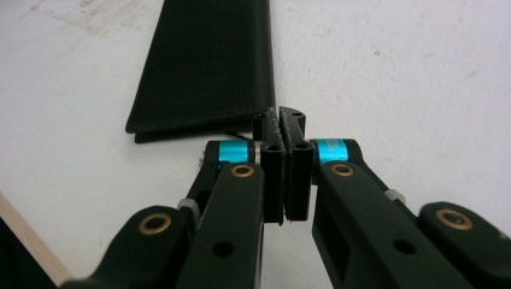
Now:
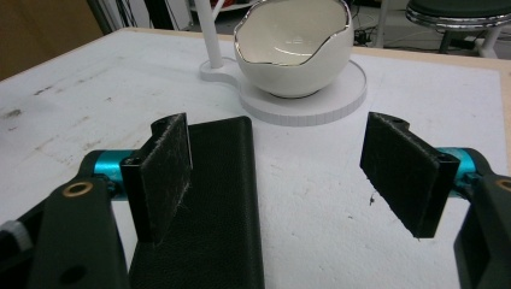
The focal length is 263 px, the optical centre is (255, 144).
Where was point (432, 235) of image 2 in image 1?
on the gripper
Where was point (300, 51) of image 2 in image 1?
out of view
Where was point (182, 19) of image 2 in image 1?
out of view
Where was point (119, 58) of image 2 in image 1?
out of view
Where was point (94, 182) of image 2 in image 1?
on the gripper
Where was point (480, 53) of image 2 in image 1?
out of view
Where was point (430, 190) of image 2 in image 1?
on the gripper
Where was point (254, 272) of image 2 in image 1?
[265, 93]
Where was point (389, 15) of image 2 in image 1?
out of view
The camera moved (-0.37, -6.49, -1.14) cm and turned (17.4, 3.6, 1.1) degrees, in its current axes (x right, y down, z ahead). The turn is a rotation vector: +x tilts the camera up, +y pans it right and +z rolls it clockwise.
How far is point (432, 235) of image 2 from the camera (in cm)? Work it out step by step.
Match in image 1: it moves with the camera, so can't triangulate
Depth by eye ~ 7.8 cm
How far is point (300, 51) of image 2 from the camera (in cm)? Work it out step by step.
Match in image 1: out of view, so can't triangulate
Depth by eye ~ 34.5 cm
